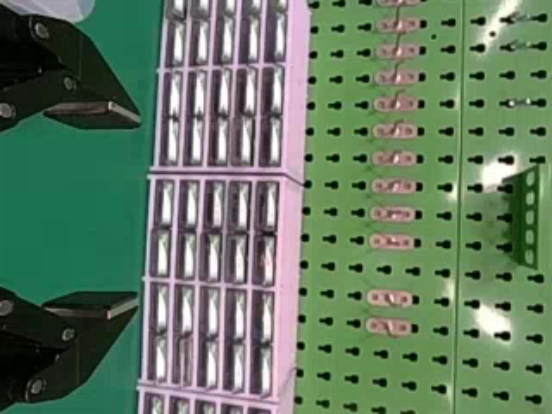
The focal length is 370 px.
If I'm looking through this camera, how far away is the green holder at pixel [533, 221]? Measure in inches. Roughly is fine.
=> The depth is 22 in.
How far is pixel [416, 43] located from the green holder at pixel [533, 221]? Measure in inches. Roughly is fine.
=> Best guess: 15 in.
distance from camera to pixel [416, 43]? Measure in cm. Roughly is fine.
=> It's about 67 cm away.
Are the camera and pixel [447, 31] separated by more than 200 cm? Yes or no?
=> no
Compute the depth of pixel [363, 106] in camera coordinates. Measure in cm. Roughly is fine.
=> Around 70 cm.
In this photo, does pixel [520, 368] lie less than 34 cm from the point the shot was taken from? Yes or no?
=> no
